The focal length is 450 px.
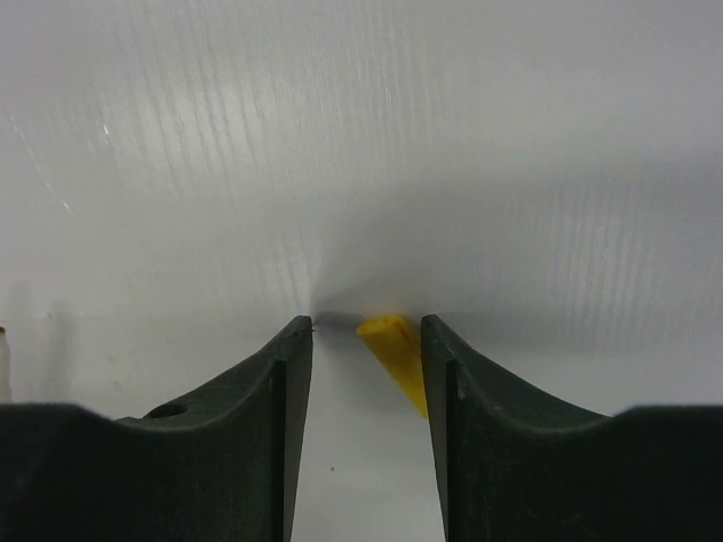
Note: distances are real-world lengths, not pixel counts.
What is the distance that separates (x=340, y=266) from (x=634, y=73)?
0.094 m

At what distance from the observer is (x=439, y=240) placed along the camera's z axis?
0.134 meters

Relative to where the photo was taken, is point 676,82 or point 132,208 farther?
point 132,208

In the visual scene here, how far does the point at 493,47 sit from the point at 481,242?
0.052 meters

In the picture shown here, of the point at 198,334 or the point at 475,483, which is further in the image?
the point at 198,334

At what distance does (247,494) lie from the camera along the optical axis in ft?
0.231

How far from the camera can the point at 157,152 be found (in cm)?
13.6

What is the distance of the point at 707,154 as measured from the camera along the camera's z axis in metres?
0.114

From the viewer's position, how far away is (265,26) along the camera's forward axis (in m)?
0.118

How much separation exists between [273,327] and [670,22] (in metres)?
0.139

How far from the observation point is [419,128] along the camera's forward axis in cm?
12.2

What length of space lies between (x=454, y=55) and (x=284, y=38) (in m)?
0.045

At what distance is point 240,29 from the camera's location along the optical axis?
0.390ft

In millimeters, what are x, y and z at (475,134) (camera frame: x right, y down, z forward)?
(31, -37, 121)

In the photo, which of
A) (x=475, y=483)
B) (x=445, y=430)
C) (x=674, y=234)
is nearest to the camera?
(x=475, y=483)

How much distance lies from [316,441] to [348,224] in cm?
9.0

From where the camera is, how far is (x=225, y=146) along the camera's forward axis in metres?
0.132

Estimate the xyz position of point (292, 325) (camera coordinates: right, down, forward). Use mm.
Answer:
(-21, 16, 134)

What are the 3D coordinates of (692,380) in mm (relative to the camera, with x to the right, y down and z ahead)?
(107, 35, 141)

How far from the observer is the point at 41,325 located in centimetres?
17.0

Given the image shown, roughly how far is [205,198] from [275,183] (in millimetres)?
23

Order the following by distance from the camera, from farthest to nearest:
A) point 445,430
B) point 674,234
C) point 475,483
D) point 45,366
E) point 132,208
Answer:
point 45,366 → point 132,208 → point 674,234 → point 445,430 → point 475,483
